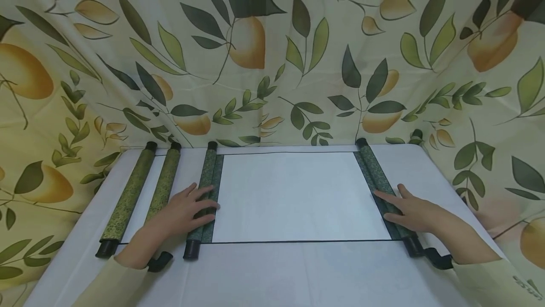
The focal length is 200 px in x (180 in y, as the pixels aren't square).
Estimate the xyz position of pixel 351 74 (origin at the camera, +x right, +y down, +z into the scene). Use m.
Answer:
(0.205, -0.207, 0.480)

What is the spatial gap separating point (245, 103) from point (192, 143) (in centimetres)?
25.1

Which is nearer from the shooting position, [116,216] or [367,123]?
[116,216]

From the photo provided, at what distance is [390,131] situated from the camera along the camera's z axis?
0.652 metres

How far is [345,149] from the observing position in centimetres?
68.0

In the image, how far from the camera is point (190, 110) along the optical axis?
0.567 m

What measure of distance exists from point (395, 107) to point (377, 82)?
0.381 feet

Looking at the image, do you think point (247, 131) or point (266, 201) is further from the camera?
point (247, 131)

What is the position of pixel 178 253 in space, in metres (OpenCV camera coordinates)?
(-0.188, 0.243, 0.447)

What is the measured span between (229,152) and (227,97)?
21.4 centimetres

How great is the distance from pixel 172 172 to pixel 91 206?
22.7 centimetres

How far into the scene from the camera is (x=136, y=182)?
1.867 feet

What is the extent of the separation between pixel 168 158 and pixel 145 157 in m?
0.081

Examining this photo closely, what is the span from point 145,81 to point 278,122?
1.191 ft

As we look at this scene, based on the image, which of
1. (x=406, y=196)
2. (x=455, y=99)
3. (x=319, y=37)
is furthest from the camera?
(x=455, y=99)

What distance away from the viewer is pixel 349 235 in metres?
0.478

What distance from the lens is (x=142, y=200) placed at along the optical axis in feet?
1.804

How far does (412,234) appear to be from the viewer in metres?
0.446

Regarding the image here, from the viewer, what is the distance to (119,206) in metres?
0.513

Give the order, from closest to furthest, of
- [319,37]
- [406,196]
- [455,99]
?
[319,37] → [406,196] → [455,99]

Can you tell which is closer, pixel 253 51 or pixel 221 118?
pixel 253 51

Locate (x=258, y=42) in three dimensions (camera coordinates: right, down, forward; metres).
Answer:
(-0.010, -0.262, 0.432)

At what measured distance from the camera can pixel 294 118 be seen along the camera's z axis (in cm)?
59.7
